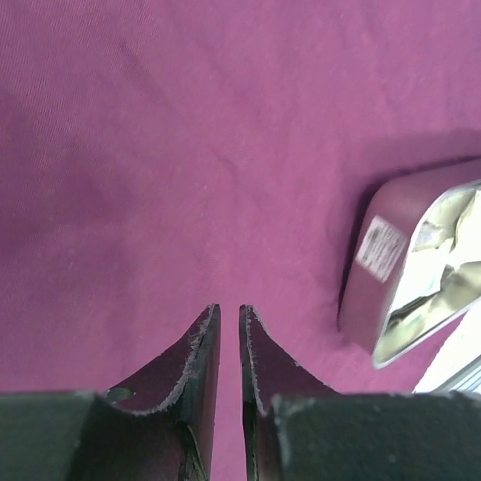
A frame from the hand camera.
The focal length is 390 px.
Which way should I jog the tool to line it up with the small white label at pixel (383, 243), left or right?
right
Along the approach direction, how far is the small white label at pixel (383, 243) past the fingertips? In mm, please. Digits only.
104
